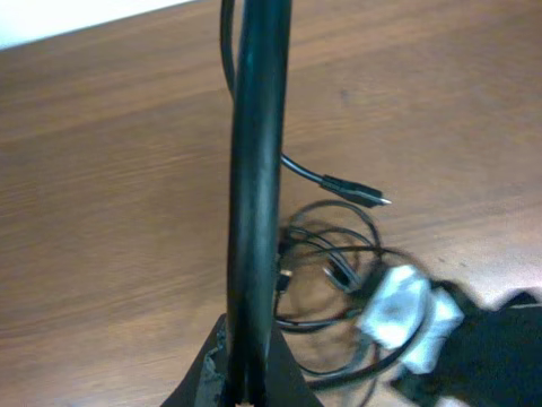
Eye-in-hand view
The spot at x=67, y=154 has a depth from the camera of 0.498 m.
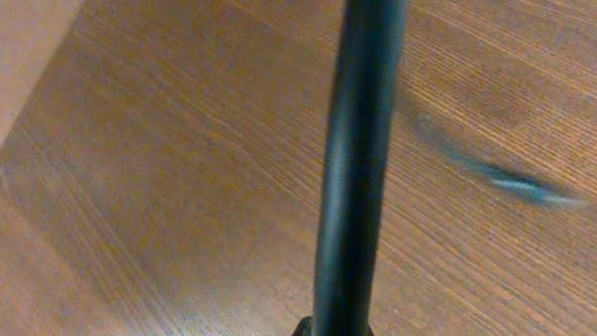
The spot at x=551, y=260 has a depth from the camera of 0.258 m.
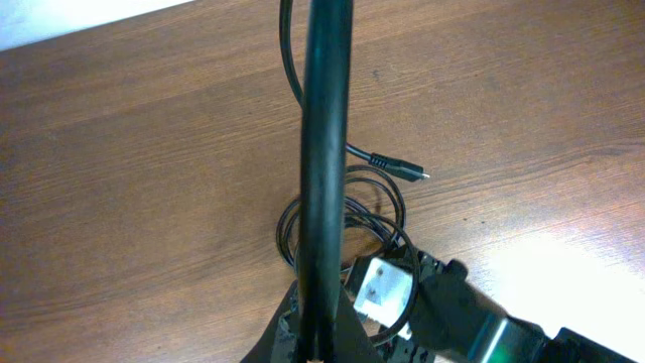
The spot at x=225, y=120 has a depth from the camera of 0.490 m.
